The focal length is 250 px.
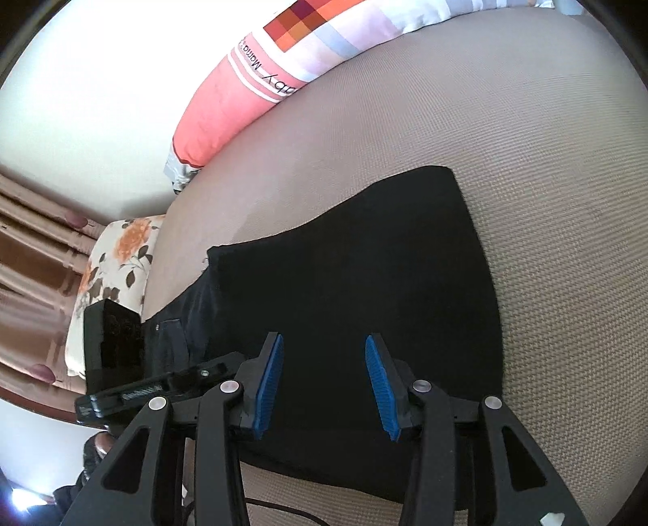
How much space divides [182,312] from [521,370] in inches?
14.56

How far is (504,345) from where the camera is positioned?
0.338ft

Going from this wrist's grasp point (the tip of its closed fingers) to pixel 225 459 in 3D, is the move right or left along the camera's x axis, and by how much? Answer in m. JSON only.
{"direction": "left", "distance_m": 0.025}

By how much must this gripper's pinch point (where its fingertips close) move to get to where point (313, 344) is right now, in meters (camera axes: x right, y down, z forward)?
(-0.008, 0.014, 0.046)

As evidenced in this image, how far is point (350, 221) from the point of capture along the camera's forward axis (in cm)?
18.7

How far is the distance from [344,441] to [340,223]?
0.521ft

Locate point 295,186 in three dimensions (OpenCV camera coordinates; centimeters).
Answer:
(-2.9, -9.6, 25.9)

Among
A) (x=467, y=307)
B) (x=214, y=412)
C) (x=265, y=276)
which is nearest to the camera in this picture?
(x=214, y=412)

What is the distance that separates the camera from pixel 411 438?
64 millimetres

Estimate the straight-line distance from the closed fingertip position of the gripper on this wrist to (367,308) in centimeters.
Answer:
4.2

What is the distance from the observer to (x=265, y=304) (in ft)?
0.72

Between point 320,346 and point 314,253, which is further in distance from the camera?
point 314,253

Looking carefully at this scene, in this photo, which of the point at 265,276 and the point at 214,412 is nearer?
the point at 214,412

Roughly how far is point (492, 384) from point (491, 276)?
0.192 feet

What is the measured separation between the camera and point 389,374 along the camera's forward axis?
3.35 inches

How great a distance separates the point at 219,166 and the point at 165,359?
1.277 feet

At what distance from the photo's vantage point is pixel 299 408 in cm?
16.5

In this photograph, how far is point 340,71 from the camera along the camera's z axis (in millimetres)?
303

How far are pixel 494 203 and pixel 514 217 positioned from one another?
0.67 inches

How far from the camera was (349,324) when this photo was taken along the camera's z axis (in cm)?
16.2

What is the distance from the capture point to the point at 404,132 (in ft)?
0.62

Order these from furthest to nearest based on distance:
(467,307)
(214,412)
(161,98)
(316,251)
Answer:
(161,98), (316,251), (467,307), (214,412)

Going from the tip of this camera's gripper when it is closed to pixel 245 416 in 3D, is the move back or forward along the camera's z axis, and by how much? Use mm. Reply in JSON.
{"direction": "back", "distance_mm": 62}

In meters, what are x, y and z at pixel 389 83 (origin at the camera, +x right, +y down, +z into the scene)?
(0.079, -0.227, 0.224)

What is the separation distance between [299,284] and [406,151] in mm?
144

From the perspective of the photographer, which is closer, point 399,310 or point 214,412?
point 214,412

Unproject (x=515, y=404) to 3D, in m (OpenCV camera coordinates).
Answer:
(0.101, 0.068, 0.087)
